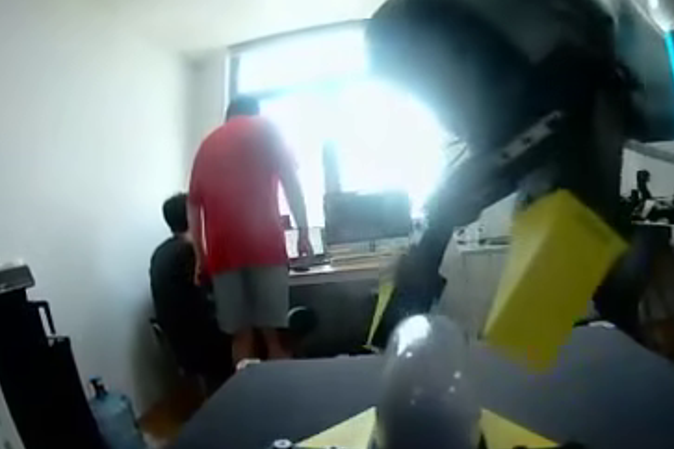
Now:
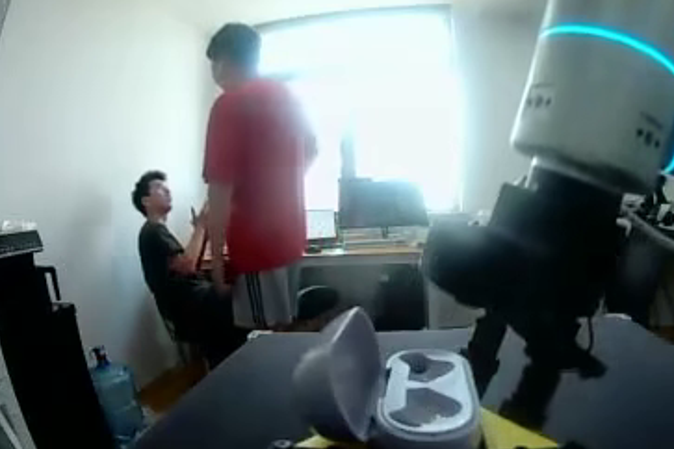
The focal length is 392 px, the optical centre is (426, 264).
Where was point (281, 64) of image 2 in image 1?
[260, 82]
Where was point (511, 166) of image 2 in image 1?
hidden
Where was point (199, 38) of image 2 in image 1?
[178, 63]
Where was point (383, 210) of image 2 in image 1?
[370, 223]
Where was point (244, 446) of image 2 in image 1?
out of view
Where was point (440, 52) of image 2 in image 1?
hidden
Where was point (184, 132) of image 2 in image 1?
[169, 158]
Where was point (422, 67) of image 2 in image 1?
hidden
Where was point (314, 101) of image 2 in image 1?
[295, 118]
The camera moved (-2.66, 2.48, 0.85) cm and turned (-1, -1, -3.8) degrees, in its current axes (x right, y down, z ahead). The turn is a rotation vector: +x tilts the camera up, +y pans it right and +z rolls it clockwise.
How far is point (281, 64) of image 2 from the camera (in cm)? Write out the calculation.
Match in image 1: (260, 82)
Lens distortion: too large to triangulate
Depth ≈ 266.4 cm
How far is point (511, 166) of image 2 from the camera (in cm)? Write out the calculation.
Match in image 1: hidden, so can't triangulate
Depth ≈ 275.0 cm
